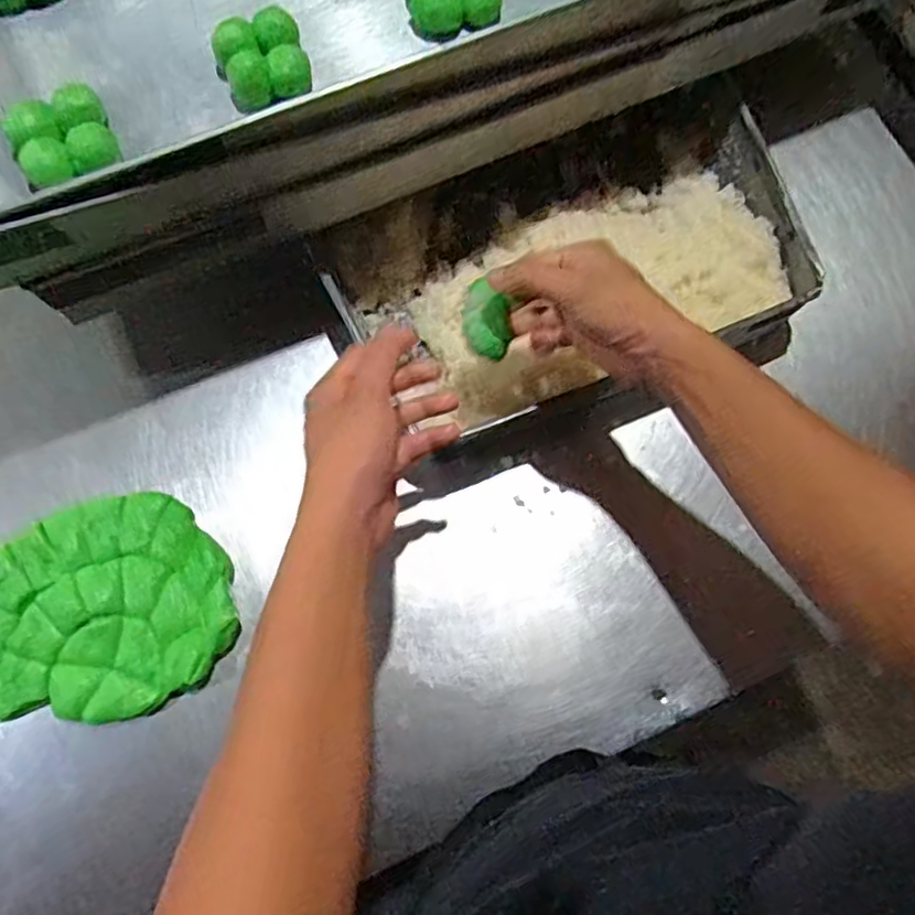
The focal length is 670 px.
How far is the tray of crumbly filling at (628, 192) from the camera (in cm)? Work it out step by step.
Edge pixels: (348, 335), (776, 166)
True size ≈ 39.1 cm
Apparent size = √((776 - 348)² + (335 - 166)²) = 460 px
Distance from the camera = focal length × true size / apparent size = 670 × 39.1 / 460 = 57.0 cm
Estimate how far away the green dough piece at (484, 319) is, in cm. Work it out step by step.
Edge pixels: (486, 278), (488, 359)
True size ≈ 5.8 cm
Apparent size = √((488 - 486)² + (359 - 278)²) = 81 px
Distance from the camera = focal length × true size / apparent size = 670 × 5.8 / 81 = 48.0 cm
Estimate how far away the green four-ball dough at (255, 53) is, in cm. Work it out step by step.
Edge pixels: (232, 17), (264, 109)
True size ≈ 7.1 cm
Apparent size = √((264 - 232)² + (109 - 17)²) = 97 px
Distance from the camera = focal length × true size / apparent size = 670 × 7.1 / 97 = 49.0 cm
